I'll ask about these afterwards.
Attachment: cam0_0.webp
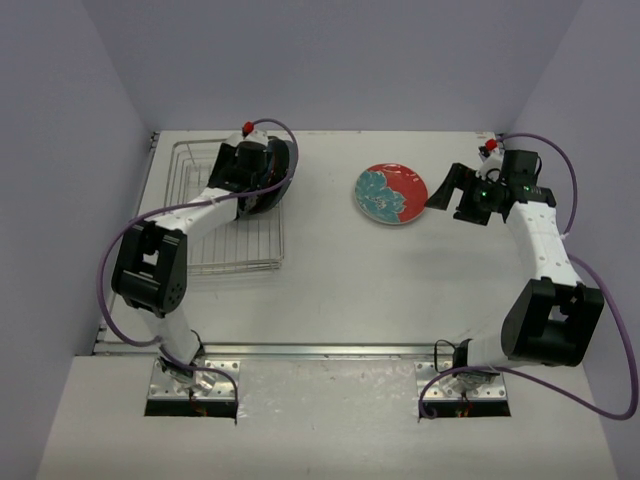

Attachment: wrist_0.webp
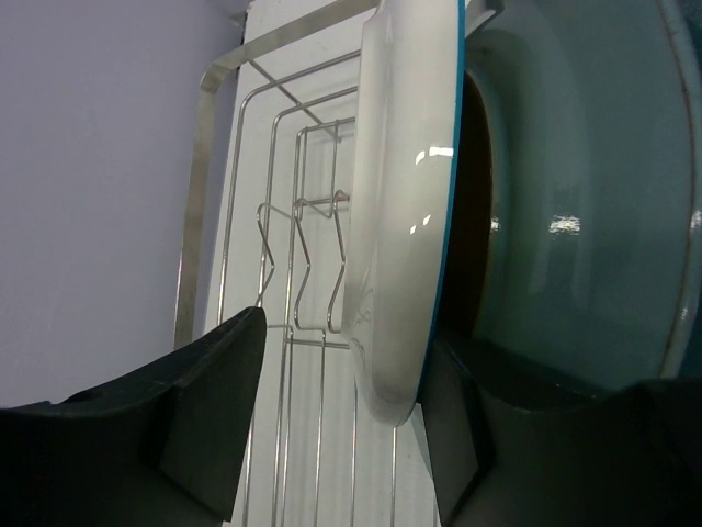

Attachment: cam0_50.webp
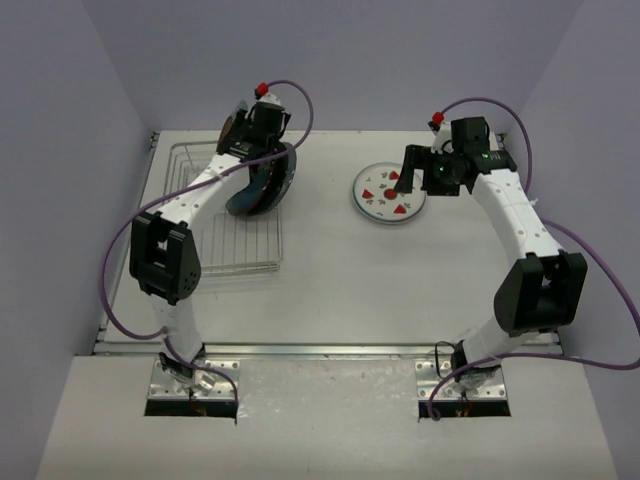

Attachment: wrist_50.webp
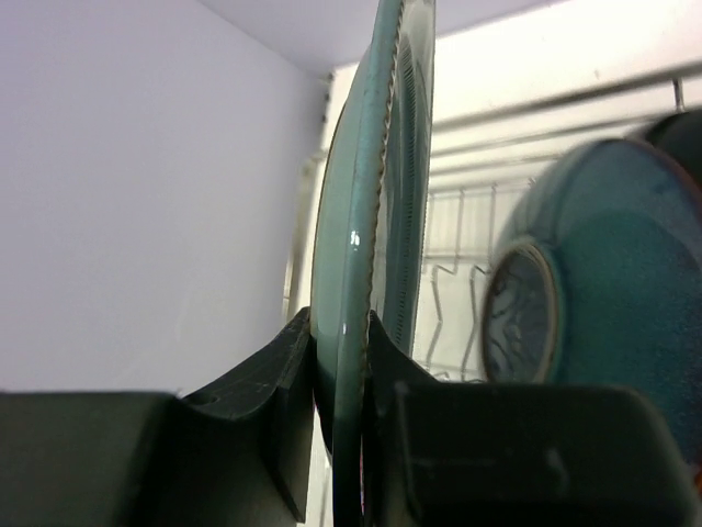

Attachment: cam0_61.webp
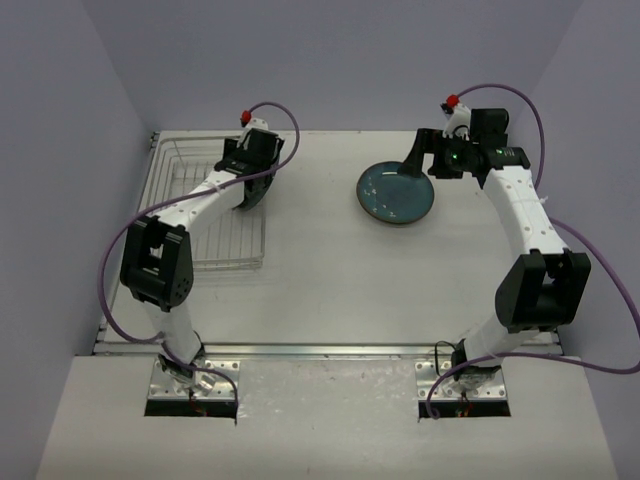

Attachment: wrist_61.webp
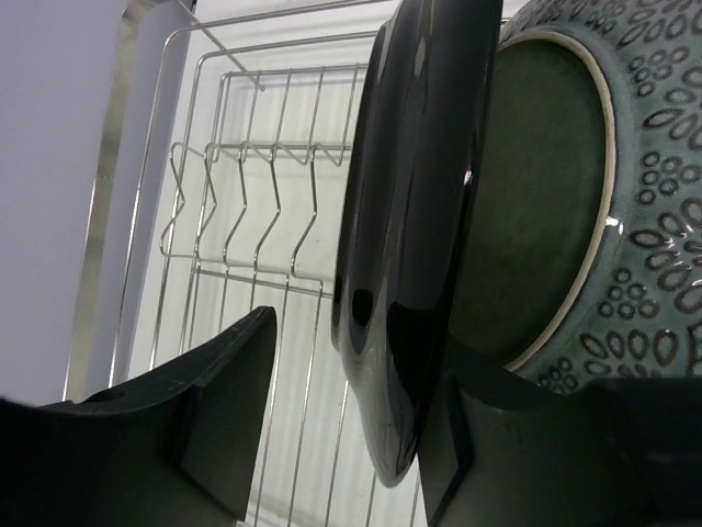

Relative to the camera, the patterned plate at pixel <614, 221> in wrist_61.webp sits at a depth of 11.0 centimeters.
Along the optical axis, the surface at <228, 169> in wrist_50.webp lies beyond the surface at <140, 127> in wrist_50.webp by 7.1 centimeters.
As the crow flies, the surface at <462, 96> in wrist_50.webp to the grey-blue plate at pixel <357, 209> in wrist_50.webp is 36.6 centimeters.
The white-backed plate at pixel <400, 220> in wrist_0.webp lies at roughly 9.6 centimeters from the camera.
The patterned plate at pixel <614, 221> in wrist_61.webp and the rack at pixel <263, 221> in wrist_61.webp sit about 29.8 centimeters from each other.
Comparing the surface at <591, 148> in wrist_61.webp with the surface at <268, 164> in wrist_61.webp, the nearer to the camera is the surface at <591, 148> in wrist_61.webp.
